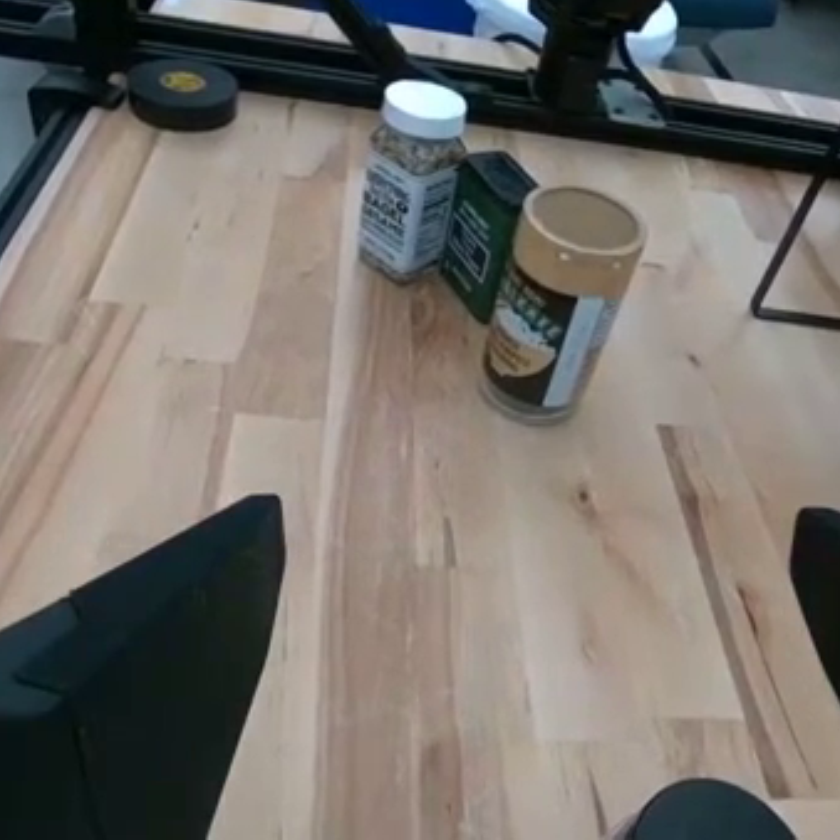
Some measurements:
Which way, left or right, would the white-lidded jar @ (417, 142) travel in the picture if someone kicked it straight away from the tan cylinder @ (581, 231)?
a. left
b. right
a
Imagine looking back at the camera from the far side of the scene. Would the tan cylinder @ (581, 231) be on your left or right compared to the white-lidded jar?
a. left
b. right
a
